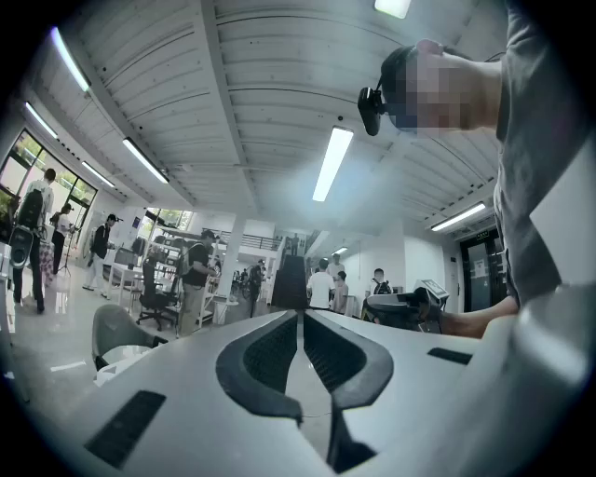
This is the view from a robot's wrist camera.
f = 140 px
What is the distance between the camera and point (411, 238)?
A) 8.8 ft
B) 16.9 ft
C) 2.4 ft
D) 4.5 ft
A
Which is at less depth: point (358, 259) or point (227, 254)?
A) point (358, 259)
B) point (227, 254)
B
Depth estimate for point (198, 259), please.
A) 6.1 ft
B) 3.5 ft
A
Along the viewing direction, how far away is point (276, 281)?
A) 17.3 ft
B) 8.8 ft
A
hey which is further back, point (412, 187) or point (420, 250)
A) point (412, 187)
B) point (420, 250)
B
Based on this photo, what's the distance between point (198, 259) and point (227, 254)?
A) 1.1 ft
B) 4.3 ft
C) 0.6 ft
D) 2.2 ft
B
